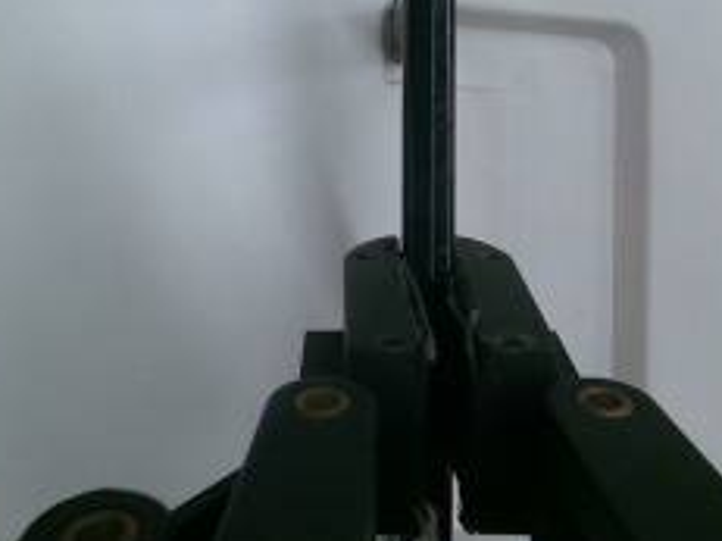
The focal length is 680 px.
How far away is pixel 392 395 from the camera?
80 mm

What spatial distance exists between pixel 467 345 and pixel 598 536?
29mm

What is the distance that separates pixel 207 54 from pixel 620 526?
155 mm

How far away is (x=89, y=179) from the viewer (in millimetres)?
173

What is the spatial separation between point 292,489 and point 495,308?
0.126 feet

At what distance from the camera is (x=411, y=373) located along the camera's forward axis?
0.264 feet

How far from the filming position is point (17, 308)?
0.172 m

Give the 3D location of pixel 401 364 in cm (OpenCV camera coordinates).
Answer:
(0.5, 1.1, 8.0)

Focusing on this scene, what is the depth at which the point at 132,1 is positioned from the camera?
0.562ft

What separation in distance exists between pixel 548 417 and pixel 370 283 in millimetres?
31

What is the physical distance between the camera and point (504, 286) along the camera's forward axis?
9.4 centimetres

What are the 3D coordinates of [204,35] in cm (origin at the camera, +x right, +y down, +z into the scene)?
(-4.1, -6.1, 17.6)

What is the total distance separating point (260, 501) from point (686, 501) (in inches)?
1.47

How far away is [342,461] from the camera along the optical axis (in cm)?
6.6

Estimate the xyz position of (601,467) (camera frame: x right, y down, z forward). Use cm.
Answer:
(2.3, 1.9, 6.4)

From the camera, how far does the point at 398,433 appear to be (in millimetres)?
81

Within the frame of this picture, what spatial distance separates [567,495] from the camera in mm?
70
